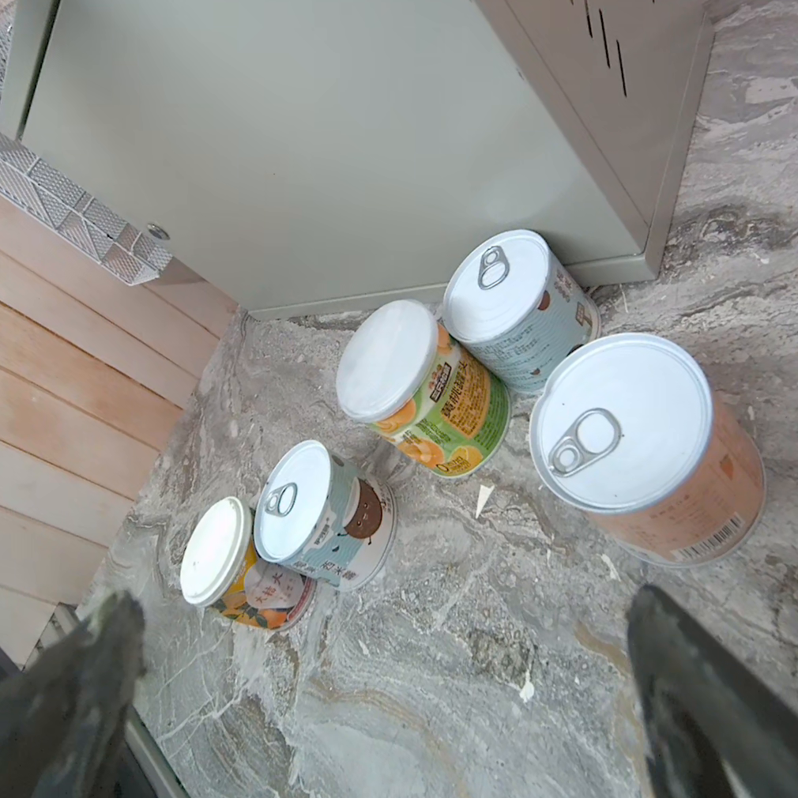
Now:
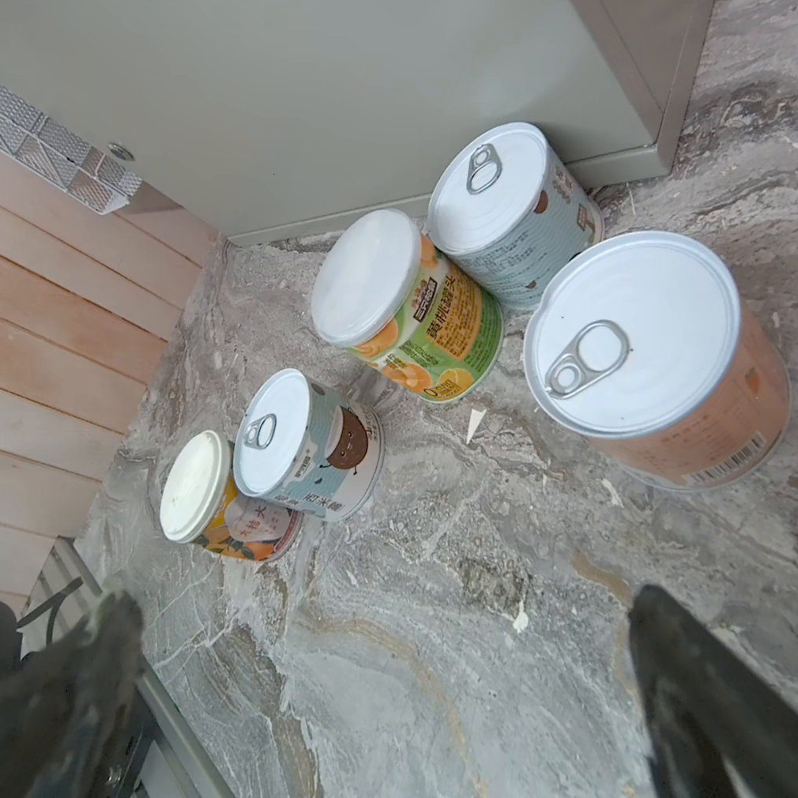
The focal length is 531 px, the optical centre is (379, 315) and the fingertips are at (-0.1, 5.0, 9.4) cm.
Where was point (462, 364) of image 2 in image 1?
[472, 442]
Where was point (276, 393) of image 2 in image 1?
[298, 462]
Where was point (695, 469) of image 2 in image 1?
[682, 545]
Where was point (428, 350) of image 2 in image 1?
[442, 428]
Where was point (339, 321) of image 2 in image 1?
[362, 398]
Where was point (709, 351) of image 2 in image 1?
[687, 440]
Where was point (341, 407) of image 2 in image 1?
[358, 478]
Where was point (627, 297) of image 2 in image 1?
[618, 389]
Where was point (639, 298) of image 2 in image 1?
[628, 390]
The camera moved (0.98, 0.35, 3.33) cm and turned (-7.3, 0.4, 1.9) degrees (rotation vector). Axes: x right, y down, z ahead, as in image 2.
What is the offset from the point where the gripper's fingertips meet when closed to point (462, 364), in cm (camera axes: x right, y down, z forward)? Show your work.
In image 1: (472, 442)
Lens distortion: small
Corrected for the turn = (472, 442) rotated by (7.3, -0.4, -1.9) degrees = (469, 369)
Parallax in x = 469 - 462 = 7 px, too small to triangulate
Depth ≈ 29.1 cm
Right of the camera ≈ 4.6 cm
Down from the camera ≈ 2.5 cm
From the fingertips = (right, down, depth) - fingertips = (4.6, 2.5, 29.1) - (-0.1, 5.0, 9.4) = (4.7, -2.5, 19.7) cm
Between the fingers? no
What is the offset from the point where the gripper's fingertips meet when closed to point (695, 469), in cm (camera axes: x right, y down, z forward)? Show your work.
In image 1: (682, 545)
Lens distortion: small
Corrected for the turn = (682, 545) rotated by (7.3, -0.4, -1.9) degrees = (670, 458)
Parallax in x = 670 - 695 = -25 px
Pixels from centre = 670 - 379 = 291 px
Depth = (focal length × move right - pixels from centre × move ahead) / parallax = (531 × 0.98 - 291 × 3.33) / (-25) = (520.38 - 969.03) / (-25) = -448.65 / (-25) = 17.9 cm
Right of the camera ≈ 10.7 cm
Down from the camera ≈ 4.9 cm
From the fingertips = (right, down, depth) - fingertips = (10.7, 4.9, 17.9) - (-0.1, 5.0, 9.4) = (10.8, -0.1, 8.5) cm
Between the fingers? no
